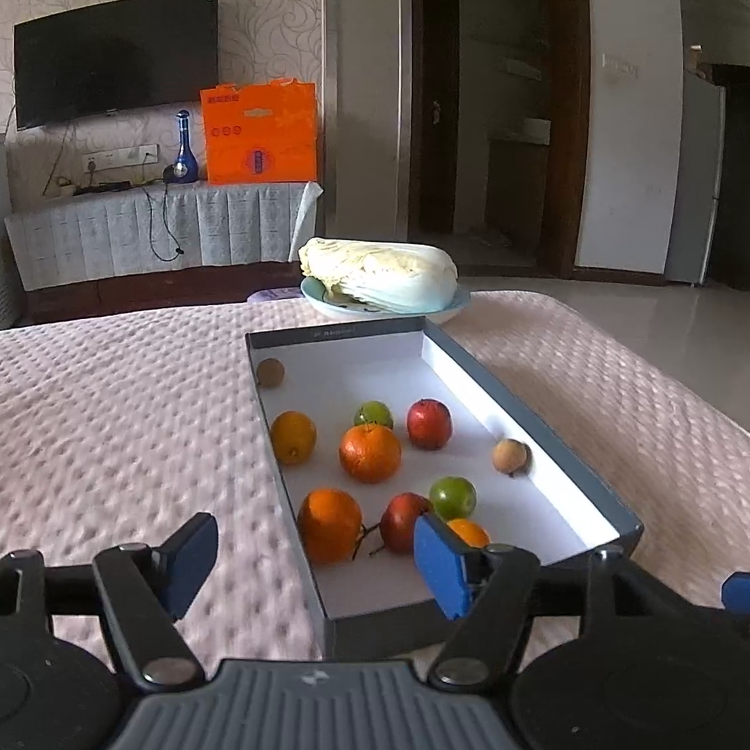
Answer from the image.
If the arm's fingers were set just wide enough for the orange bag located at [260, 130], would they be too narrow for the orange fruit located at [371, 454]?
Answer:
no
Which would hide a larger part of the camera image when carried close to the lens, the orange bag located at [260, 130] or the orange fruit located at [371, 454]?
Answer:
the orange bag
Rejecting the object shown higher in the frame, which of the cabbage or the orange fruit located at [371, 454] would be chosen?
Answer:
the orange fruit
